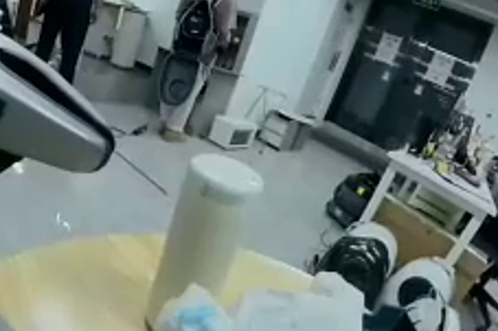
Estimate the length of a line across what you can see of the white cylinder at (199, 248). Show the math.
Physical size ≈ 5.9 cm
Opposite edges: (166, 236), (234, 261)
Size in pixels = √((234 - 166)² + (261 - 236)²) = 72 px
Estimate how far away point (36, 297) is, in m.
0.284
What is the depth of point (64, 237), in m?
1.440
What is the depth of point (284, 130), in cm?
366.1
